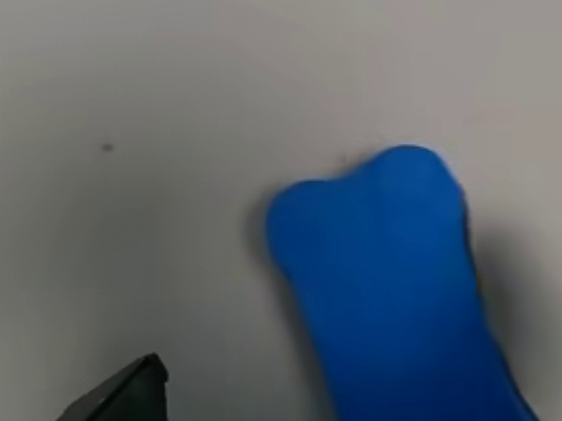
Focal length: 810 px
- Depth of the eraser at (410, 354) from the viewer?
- 0.138 m
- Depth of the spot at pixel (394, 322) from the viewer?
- 0.138 m
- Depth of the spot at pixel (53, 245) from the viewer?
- 0.158 m
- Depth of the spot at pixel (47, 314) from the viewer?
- 0.158 m
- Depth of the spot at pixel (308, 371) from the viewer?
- 0.150 m
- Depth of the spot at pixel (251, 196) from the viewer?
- 0.152 m
